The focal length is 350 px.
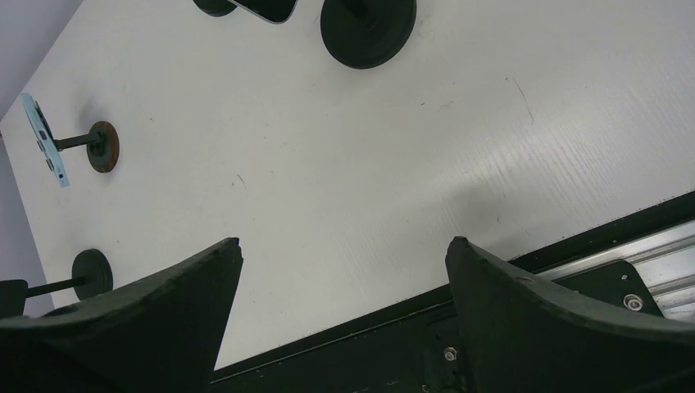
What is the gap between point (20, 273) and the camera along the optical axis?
77.5 centimetres

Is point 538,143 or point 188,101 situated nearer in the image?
point 538,143

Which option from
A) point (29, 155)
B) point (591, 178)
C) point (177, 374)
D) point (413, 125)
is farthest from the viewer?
point (29, 155)

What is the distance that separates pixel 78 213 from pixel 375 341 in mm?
653

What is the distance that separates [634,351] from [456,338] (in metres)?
0.347

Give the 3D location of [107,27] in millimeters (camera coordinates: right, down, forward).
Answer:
(-422, -302, 615)

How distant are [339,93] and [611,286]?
330 millimetres

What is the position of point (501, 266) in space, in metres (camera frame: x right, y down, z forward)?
(0.045, 0.020, 0.103)

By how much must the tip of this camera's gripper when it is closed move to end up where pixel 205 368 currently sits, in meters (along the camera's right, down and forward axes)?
(-0.042, 0.034, -0.042)

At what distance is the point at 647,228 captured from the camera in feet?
0.965

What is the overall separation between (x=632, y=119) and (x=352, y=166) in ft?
0.870

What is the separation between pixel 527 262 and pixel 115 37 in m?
0.719

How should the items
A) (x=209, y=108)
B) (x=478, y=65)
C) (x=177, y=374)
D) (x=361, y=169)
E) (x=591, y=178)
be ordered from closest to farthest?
(x=177, y=374), (x=591, y=178), (x=478, y=65), (x=361, y=169), (x=209, y=108)

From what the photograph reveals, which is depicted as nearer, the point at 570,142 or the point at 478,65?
the point at 570,142

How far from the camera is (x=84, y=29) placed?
0.645 metres

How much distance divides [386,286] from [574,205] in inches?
8.12

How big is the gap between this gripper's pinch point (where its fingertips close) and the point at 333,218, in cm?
28.3

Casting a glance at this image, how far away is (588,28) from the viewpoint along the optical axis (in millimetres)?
303

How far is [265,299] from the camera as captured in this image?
490 millimetres

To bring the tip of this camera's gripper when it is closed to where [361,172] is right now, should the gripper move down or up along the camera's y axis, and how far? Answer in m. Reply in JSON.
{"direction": "up", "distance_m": 0.049}

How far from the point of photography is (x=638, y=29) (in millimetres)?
288

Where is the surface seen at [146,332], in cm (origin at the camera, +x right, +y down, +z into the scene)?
(-4.5, 3.0, 7.8)

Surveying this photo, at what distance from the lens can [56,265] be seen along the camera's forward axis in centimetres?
75.4

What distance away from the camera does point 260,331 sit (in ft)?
1.635

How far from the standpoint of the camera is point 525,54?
0.327 m

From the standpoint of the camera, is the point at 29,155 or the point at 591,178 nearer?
the point at 591,178

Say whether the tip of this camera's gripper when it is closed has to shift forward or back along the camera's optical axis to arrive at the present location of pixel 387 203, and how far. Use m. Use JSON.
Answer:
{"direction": "forward", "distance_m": 0.249}
